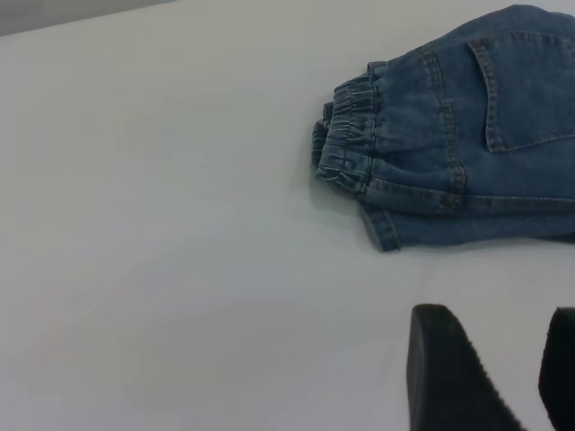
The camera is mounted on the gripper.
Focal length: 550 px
Q1. what's the real distance the spot at pixel (32, 200) to the waistband located at (346, 134)
(Unit: centimetres) Number only.
A1. 29.5

Q2. What's the spatial distance between the spot at pixel (265, 304) and the spot at pixel (384, 348)? (Unit: centimetres) Number only.
A2. 10.3

Q3. Work out how far the spot at pixel (526, 403) is from the spot at pixel (273, 412). (Unit: centimetres) Number only.
A3. 18.7

Q4. How far is the waistband located at (346, 134) from where the picture was taken? (Unit: centimetres) Number only.
A4. 49.2

Q5. How distant is the spot at pixel (393, 90) from the spot at pixel (212, 202)? (Unit: centimetres) Number only.
A5. 19.7

Q6. Along the viewing direction, how far away is the spot at pixel (212, 202)? (Unit: centimetres) Number only.
A6. 51.0

